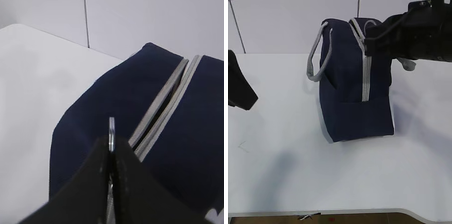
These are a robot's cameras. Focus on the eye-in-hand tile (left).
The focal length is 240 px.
Relative to the camera, is the spot at x=213, y=29 farther off than the spot at x=103, y=141? -> yep
Work out how far the spot at x=28, y=146 is from the camera's viewpoint. -> ~17.9 inches
If I'm looking through this camera, how far away is the spot at x=144, y=207? -> ~2.6 inches
What depth would a depth sensor at the camera report for the spot at x=199, y=4? -> ~18.2 inches
If you measured straight from the spot at x=199, y=4 to the spot at x=144, y=207 with a ruler, what would you get? -> ~19.2 inches
Tell me the distance between the camera and the spot at x=167, y=5. -> ~19.7 inches
